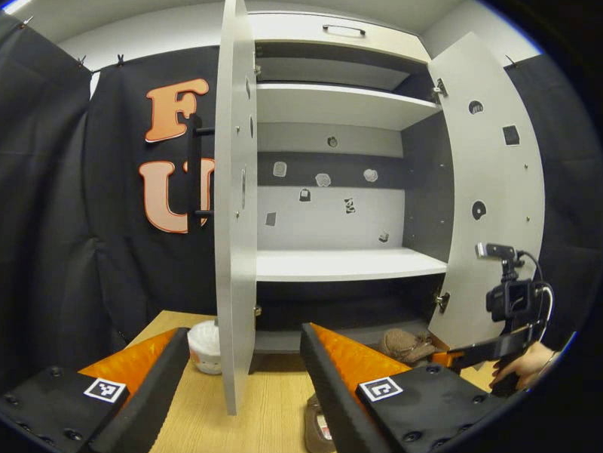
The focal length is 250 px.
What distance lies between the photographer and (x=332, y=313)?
0.683 metres

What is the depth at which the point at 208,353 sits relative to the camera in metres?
0.481

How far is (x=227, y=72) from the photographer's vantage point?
7.86 inches

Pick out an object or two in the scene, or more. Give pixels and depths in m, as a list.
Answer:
- white tub (204,345): 0.487 m

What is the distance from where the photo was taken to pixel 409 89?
2.097 ft

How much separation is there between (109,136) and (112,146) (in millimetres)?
61

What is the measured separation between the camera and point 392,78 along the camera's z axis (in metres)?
0.658

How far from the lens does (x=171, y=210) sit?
881mm

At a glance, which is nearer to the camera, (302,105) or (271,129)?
(302,105)

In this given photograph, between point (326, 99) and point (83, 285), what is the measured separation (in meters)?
1.154

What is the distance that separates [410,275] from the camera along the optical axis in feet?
1.723

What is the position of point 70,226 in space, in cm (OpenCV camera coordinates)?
(-90.4, 0.7, 63.0)

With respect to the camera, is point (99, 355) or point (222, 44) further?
point (99, 355)

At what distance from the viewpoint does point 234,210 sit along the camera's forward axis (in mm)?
231

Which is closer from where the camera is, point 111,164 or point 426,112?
point 426,112

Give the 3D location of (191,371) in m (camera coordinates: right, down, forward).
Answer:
(-0.273, 0.466, 0.508)

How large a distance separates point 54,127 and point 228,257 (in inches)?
42.28

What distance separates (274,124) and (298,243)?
17.98 inches
